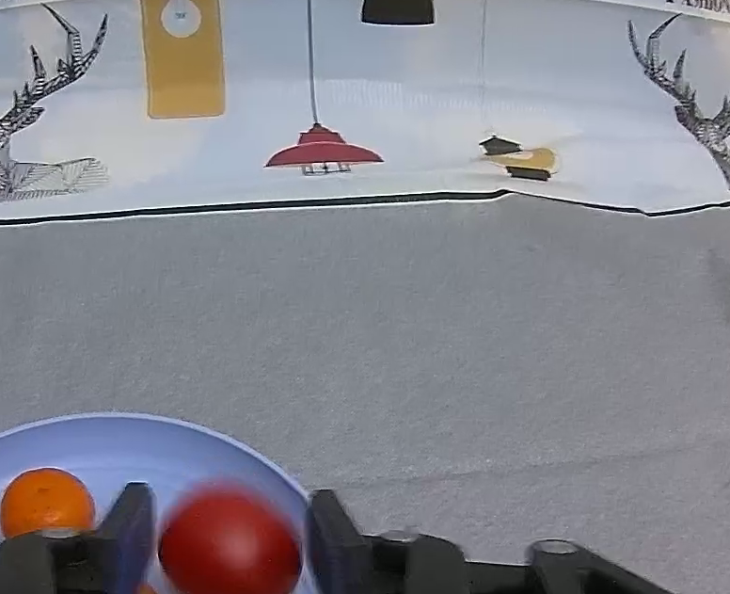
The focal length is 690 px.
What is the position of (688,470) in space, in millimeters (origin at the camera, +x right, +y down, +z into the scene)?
(167, 83, 325)

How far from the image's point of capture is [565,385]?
1.177 ft

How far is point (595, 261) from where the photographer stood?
439 mm

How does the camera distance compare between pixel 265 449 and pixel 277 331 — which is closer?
pixel 265 449

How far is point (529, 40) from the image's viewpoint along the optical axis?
21.85 inches

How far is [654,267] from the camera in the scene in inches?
17.28

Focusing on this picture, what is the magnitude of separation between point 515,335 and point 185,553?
0.931 feet

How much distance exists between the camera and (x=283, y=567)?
12.8 centimetres

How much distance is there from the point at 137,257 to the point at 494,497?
0.813 feet

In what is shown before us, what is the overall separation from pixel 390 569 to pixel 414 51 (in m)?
0.51

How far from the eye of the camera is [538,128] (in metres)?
0.56

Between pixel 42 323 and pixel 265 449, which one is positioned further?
pixel 42 323

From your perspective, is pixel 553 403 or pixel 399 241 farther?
pixel 399 241

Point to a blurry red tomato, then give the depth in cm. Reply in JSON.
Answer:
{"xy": [230, 560], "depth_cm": 12.4}

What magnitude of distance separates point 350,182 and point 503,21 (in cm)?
20.5

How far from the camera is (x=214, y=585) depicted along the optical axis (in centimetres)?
12.3

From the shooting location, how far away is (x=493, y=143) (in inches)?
21.24

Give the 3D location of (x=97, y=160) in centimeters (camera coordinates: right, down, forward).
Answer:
(-19.4, -10.3, 48.8)
